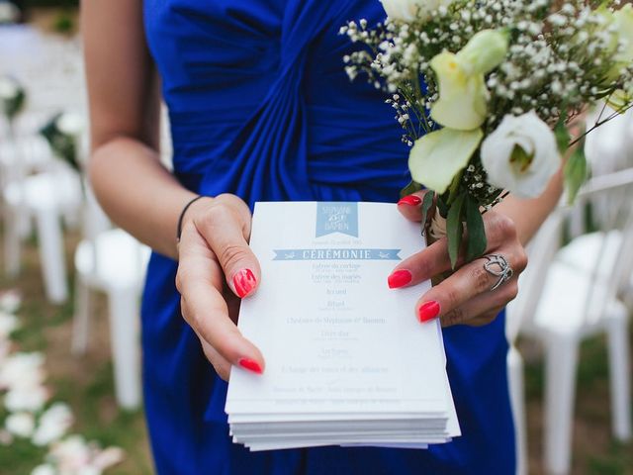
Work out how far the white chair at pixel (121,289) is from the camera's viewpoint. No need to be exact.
219 centimetres or so.

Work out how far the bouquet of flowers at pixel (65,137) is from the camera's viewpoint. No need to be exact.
242 centimetres or so.

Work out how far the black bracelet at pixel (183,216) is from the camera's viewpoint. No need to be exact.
95 centimetres or so.

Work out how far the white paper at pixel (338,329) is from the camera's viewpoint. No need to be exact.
78 centimetres or so.

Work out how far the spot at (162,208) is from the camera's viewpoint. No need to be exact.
100 centimetres or so.

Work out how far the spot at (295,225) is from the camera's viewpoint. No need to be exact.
85 centimetres or so.

